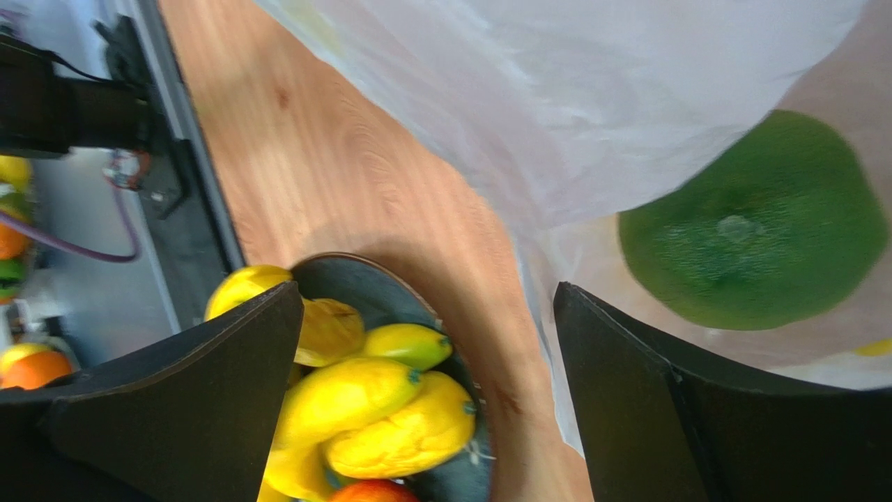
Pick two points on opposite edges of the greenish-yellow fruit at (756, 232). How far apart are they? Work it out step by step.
Actual span: about 6.7 cm
Opposite edges: (711, 164), (811, 315)
Span in pixels = sqrt((811 - 711)^2 + (315 - 164)^2) = 181 px
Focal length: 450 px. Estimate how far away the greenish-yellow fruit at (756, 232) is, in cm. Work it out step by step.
Distance from the camera = focal length * actual span / span in pixels = 450 * 6.7 / 181 = 16.7 cm
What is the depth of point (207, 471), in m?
0.080
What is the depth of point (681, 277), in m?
0.188
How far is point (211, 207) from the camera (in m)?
0.422
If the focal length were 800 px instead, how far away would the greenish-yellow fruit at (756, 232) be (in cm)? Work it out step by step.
Distance from the camera = focal length * actual span / span in pixels = 800 * 6.7 / 181 = 29.6 cm
